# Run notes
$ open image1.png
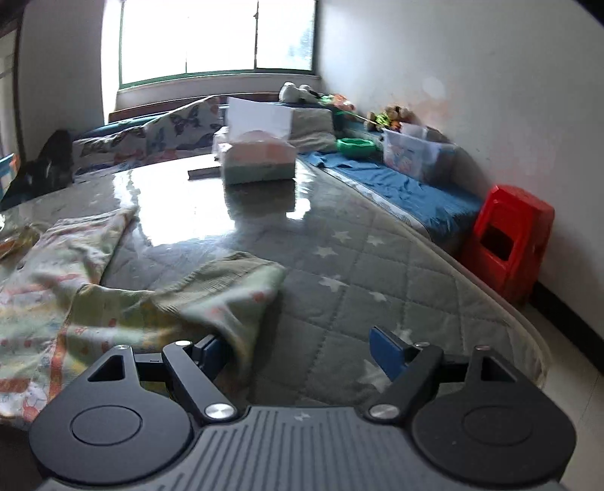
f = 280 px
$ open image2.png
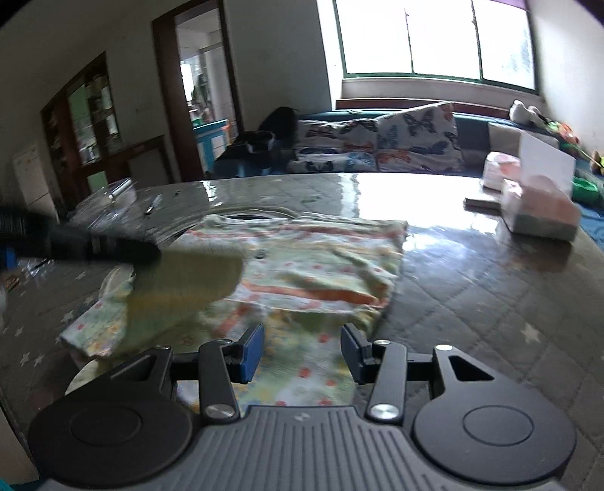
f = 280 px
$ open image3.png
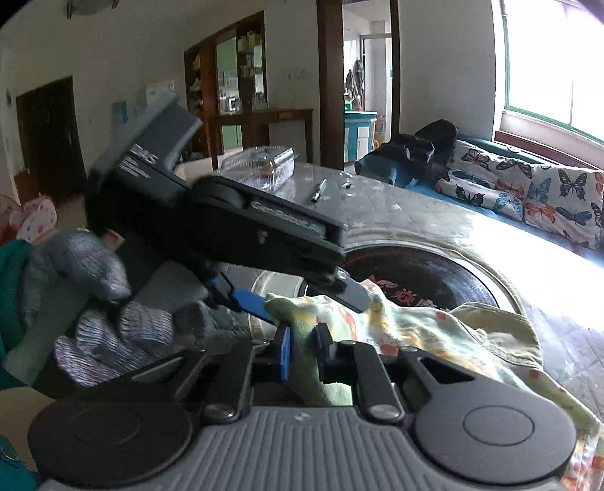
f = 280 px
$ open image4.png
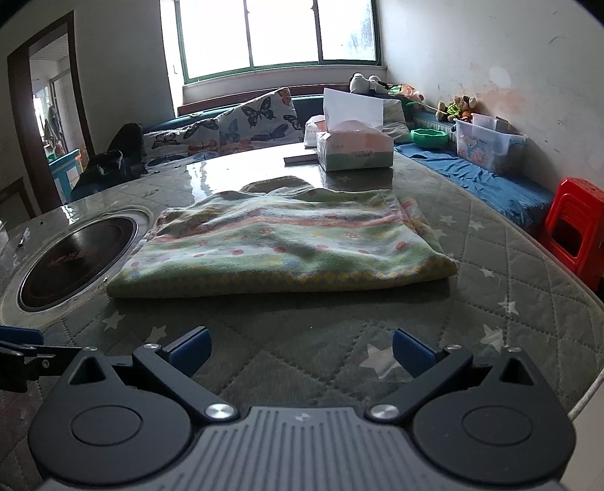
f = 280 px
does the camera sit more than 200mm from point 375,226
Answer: Yes.
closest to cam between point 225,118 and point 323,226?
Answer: Point 323,226.
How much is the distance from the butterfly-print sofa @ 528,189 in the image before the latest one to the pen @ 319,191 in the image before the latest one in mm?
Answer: 1547mm.
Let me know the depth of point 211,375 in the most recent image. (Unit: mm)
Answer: 163mm.
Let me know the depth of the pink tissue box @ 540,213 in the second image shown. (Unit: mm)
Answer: 274mm.
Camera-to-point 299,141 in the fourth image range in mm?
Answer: 1837mm.
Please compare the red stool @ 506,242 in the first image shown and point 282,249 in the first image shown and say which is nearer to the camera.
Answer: Point 282,249 in the first image shown.
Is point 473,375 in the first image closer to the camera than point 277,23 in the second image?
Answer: Yes.
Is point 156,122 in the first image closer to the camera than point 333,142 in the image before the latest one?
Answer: Yes.
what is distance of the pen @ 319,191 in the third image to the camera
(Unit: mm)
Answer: 553mm.
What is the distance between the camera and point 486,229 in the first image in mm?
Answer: 1052mm.
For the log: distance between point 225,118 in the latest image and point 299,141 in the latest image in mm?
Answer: 547mm.
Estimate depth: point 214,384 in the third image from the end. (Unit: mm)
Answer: 67mm.
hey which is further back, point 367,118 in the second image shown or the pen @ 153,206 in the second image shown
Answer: Point 367,118 in the second image shown.
